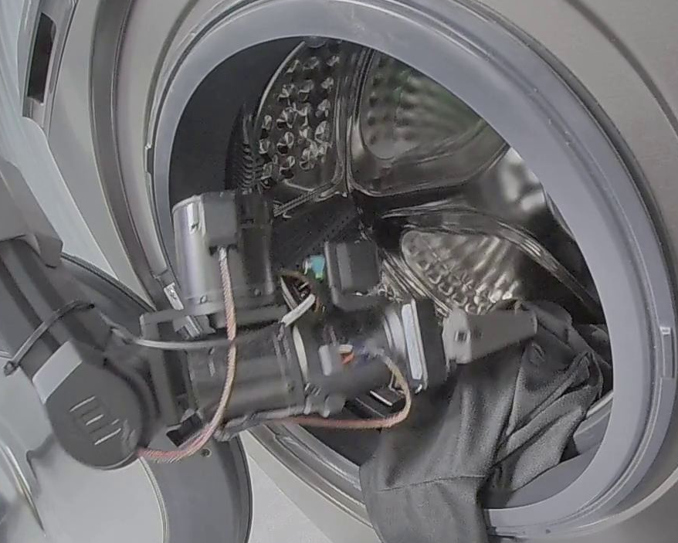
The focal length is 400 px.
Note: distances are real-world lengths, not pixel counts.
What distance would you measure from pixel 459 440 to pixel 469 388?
36 millimetres

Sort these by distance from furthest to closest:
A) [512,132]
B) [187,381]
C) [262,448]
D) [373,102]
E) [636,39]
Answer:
1. [373,102]
2. [262,448]
3. [187,381]
4. [512,132]
5. [636,39]

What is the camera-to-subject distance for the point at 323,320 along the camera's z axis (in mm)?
240

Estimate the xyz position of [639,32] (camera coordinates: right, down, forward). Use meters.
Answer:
(0.064, -0.064, 0.076)

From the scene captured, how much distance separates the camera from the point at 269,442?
395 millimetres

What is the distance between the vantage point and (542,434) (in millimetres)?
227

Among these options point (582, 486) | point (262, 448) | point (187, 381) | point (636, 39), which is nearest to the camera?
point (636, 39)

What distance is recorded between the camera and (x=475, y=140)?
0.413m

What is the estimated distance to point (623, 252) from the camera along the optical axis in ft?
0.304

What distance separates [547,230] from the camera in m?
0.389

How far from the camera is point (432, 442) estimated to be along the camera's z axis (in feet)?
0.848

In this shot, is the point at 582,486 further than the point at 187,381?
No

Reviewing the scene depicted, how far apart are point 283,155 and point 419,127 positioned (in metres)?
0.164

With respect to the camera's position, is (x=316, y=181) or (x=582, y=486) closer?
(x=582, y=486)

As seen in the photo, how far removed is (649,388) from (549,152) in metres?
0.084

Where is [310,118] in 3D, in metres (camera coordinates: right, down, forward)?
(-0.041, -0.185, 0.512)

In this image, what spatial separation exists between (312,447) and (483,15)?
1.053 ft

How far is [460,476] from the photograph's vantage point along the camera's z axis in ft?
0.758

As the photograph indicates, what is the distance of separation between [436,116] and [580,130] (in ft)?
1.268

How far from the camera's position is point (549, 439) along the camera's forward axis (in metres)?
0.221

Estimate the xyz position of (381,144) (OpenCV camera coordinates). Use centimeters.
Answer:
(4.7, -16.3, 52.8)

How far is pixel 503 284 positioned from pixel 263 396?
37.9 centimetres
